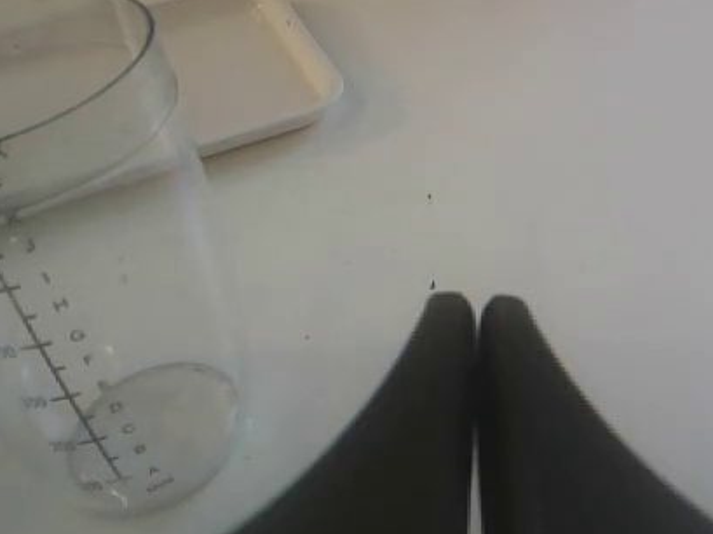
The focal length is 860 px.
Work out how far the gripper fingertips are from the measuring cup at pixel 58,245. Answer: Approximately 5.1 in.
